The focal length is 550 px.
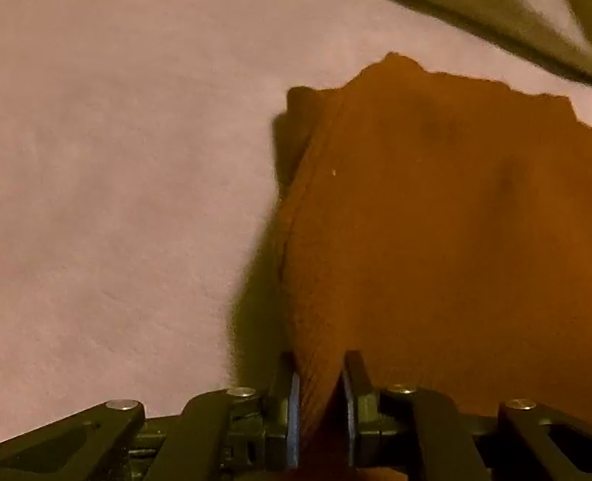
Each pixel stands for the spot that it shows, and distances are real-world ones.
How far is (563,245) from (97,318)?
0.591 feet

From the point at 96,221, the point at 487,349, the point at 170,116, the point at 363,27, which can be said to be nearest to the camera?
the point at 487,349

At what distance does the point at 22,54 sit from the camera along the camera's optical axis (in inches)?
10.50

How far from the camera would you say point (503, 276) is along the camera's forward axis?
0.189m

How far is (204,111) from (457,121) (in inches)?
4.82

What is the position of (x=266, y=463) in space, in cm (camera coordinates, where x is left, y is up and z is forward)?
(0.6, -4.5, 10.3)

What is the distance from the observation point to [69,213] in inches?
8.41

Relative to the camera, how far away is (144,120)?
252 mm

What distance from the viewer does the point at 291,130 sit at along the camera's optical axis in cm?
25.7

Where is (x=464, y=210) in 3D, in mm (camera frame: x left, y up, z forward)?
(-66, 12, 209)

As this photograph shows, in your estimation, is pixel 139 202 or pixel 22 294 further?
pixel 139 202

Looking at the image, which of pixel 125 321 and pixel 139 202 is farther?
pixel 139 202

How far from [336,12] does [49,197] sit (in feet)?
0.738

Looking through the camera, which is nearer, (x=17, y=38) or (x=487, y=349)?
(x=487, y=349)

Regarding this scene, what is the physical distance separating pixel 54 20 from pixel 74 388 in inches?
8.94

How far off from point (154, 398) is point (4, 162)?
13.0 cm

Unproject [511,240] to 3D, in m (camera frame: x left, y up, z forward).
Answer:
(-0.083, 0.000, 0.200)

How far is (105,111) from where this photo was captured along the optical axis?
0.252 m

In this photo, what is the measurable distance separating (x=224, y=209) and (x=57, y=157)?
81 mm

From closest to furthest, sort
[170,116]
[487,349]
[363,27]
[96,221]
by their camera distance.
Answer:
[487,349], [96,221], [170,116], [363,27]

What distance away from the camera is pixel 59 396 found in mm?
169

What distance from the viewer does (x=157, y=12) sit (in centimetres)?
30.7

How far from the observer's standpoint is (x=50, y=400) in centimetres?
16.7
